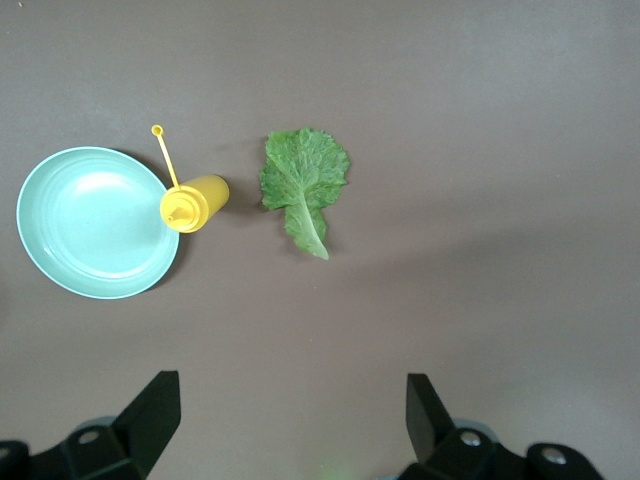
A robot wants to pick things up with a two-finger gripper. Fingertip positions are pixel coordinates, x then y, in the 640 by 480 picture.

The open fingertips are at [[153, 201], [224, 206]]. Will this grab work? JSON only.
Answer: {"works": true}

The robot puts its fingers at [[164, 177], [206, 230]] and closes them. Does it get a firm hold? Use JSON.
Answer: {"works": true}

